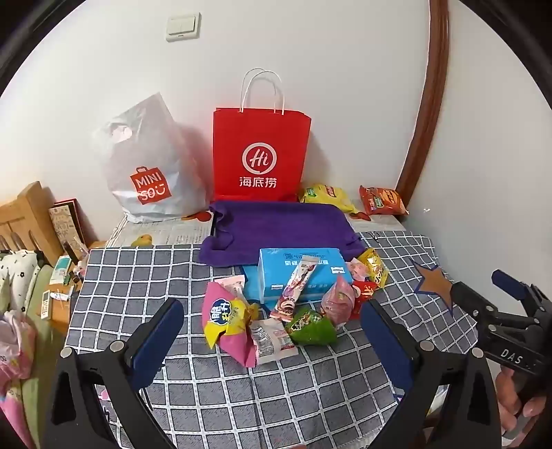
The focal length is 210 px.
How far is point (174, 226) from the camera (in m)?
0.498
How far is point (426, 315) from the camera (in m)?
0.337
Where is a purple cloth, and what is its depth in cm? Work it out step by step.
Position in the image: (246, 226)
Edges: (213, 233), (355, 233)
Span in pixels = 355 − 213 = 142 px
Real span ≈ 33.5 cm
Depth = focal length × real span ÷ span in pixels = 210 × 33.5 ÷ 142 = 49.5 cm
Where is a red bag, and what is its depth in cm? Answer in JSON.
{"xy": [259, 147], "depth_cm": 47.3}
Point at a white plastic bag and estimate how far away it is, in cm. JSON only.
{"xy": [150, 172], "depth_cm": 41.4}
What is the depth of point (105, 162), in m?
0.362
